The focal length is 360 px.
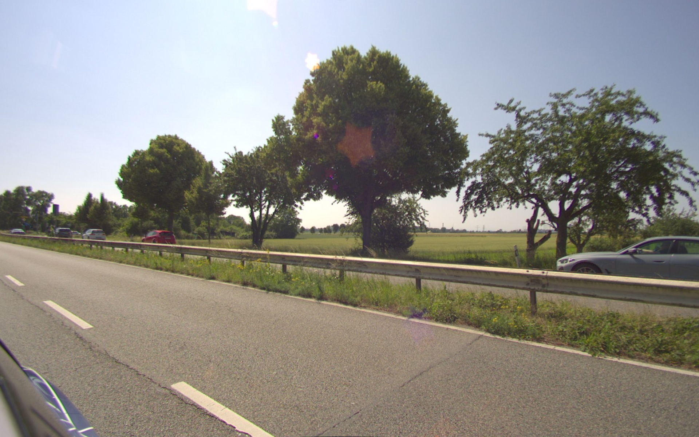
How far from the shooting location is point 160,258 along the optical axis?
14565mm

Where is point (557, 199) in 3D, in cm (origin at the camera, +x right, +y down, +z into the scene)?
(936, -79, 1595)

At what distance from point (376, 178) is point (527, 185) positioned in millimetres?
10785

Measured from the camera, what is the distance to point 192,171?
50.6 meters

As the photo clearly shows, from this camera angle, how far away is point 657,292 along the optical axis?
14.8 feet

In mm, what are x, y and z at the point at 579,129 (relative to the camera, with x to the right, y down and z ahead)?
(8936, -3224, 13782)

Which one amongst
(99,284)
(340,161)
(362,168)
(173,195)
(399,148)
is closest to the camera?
(99,284)

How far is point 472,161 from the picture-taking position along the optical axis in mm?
17399

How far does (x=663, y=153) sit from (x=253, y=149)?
28339 mm

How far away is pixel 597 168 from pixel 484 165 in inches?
173

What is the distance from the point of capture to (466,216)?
19488mm

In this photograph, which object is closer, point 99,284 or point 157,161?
point 99,284

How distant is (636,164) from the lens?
16019mm

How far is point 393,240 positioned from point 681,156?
22.8m

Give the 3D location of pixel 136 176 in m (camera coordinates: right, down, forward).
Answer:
(-27.08, -5.17, 47.44)

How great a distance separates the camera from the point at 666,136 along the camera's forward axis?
13039 millimetres

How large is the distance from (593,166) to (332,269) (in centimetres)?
1165

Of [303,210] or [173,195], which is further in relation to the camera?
[173,195]

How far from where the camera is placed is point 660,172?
42.0 ft

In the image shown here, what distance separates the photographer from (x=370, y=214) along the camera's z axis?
26.1 metres

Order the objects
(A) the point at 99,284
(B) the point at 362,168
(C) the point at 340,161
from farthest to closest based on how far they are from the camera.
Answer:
(B) the point at 362,168 → (C) the point at 340,161 → (A) the point at 99,284

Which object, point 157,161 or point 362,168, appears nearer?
point 362,168

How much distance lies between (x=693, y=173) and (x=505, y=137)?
7323 millimetres
